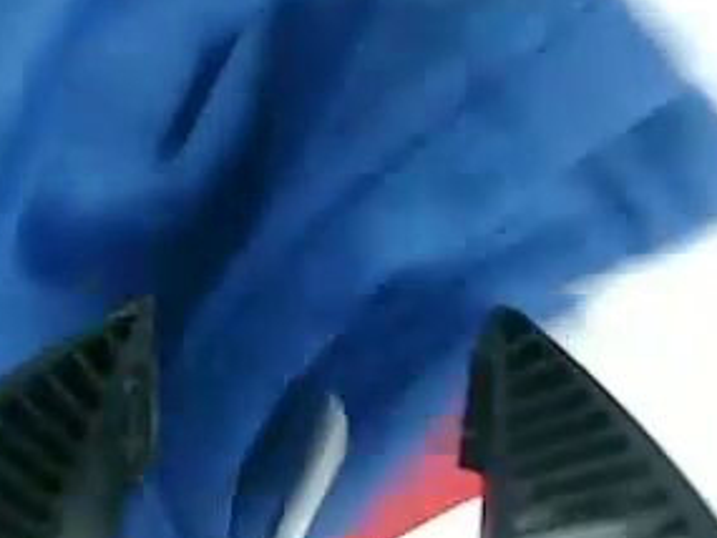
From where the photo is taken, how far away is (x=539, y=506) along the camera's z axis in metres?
0.101

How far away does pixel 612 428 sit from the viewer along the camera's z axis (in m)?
0.113

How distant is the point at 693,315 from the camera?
282mm

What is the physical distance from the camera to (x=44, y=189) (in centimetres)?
16.3

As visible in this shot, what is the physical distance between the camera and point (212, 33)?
18.0 cm

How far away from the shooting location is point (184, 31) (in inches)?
7.02

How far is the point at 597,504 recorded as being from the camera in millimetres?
102

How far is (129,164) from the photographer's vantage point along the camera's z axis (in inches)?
6.67

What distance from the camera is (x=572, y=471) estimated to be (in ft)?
0.349
